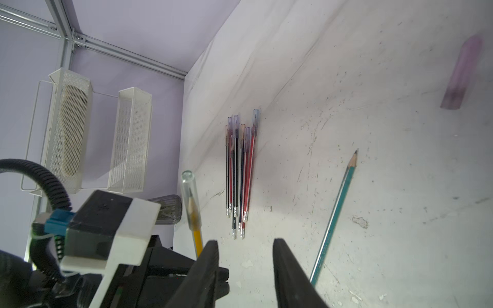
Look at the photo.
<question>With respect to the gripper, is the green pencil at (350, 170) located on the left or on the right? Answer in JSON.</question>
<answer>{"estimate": "right"}</answer>
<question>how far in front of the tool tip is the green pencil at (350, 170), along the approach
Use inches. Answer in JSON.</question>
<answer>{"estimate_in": 3.6}</answer>
